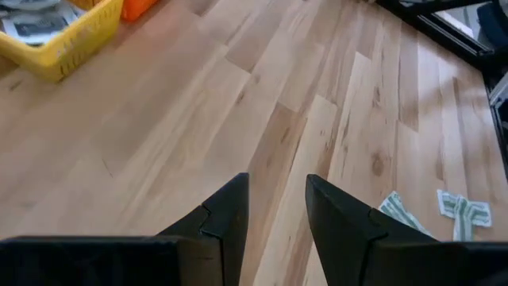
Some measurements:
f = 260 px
Does aligning the hand with the yellow tray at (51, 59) involve moving right? (Y/N) Answer: N.
What's the approach distance from the fingertips to the yellow tray, in centimetres? Round it. Answer: ~11 cm.
by how far is the yellow tray above or below the gripper axis in the wrist cam image
(in centimetres) Round it. Answer: 5 cm up.
